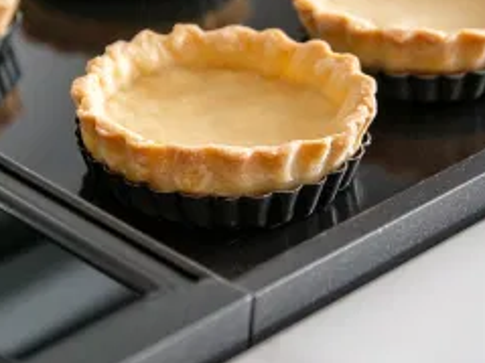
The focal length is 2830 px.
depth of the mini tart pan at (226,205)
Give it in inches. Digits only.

38.8

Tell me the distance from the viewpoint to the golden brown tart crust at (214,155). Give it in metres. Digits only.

0.973

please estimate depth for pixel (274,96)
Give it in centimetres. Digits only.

105.5

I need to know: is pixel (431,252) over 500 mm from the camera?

Yes.

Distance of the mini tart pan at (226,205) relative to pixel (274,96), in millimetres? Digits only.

81

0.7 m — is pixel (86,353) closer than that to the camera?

No.

